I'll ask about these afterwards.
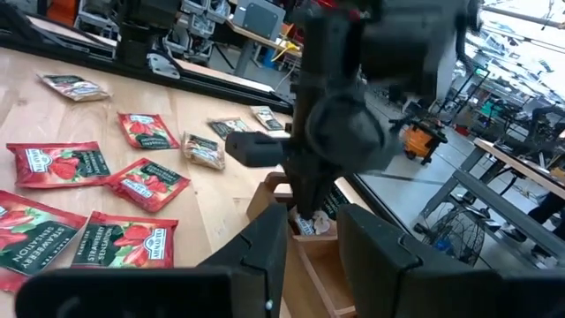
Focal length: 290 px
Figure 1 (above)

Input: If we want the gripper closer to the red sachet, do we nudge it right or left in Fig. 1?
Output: Left
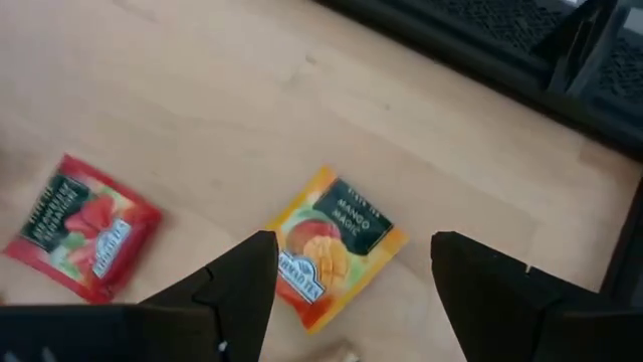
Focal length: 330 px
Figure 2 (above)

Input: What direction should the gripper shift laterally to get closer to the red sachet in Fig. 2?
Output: Left
